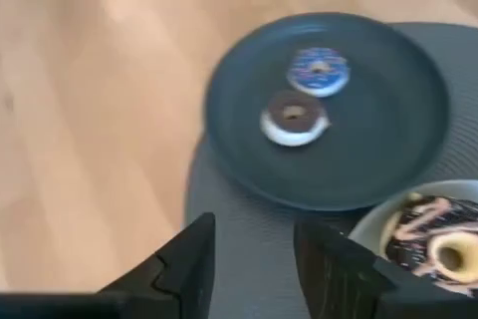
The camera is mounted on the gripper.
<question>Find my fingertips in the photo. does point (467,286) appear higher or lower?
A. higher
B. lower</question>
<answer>B</answer>
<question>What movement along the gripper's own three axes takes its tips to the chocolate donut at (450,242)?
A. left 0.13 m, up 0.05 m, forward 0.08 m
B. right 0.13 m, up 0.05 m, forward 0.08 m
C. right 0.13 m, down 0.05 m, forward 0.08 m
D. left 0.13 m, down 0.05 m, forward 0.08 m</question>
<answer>C</answer>
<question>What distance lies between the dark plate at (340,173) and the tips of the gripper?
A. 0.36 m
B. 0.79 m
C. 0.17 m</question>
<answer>C</answer>
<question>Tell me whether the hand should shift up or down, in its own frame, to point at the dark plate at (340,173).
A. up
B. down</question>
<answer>B</answer>
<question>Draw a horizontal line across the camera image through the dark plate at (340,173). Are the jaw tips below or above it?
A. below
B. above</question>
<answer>A</answer>
